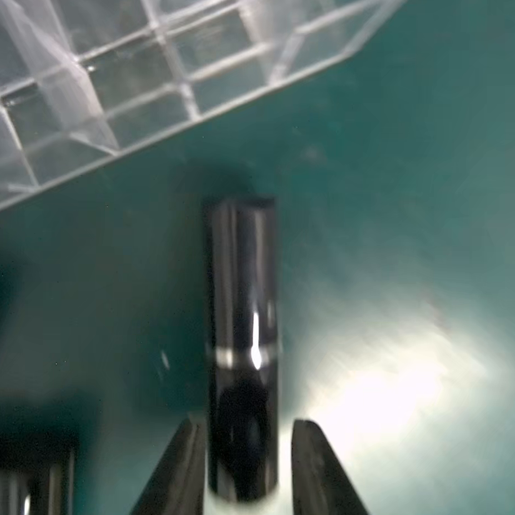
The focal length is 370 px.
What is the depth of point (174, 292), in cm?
10.7
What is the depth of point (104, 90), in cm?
10.1
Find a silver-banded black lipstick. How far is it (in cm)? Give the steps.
Location: (239, 219)
Opposite edges: (241, 198), (244, 502)
Apparent size = √((244 - 241)² + (502 - 198)²) = 304 px
Physical size ≈ 6.8 cm
Depth = focal length × physical size / apparent size = 370 × 6.8 / 304 = 8.3 cm
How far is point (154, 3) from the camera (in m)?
0.100
